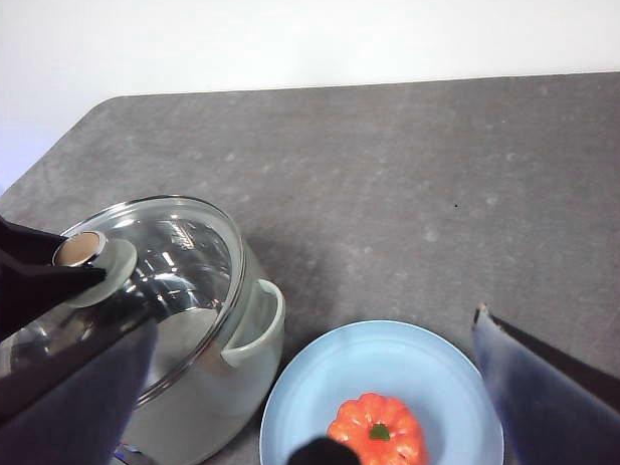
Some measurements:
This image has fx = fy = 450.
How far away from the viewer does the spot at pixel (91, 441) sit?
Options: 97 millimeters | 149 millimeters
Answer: 97 millimeters
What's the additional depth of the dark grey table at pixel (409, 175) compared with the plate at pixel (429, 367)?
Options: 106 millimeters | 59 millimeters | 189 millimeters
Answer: 189 millimeters
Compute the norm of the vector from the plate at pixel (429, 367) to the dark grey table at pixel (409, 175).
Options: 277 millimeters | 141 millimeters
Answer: 277 millimeters
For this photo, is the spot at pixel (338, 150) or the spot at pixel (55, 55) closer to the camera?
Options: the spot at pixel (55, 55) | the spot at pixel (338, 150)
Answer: the spot at pixel (338, 150)
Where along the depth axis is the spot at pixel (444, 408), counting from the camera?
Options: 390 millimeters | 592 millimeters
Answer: 390 millimeters
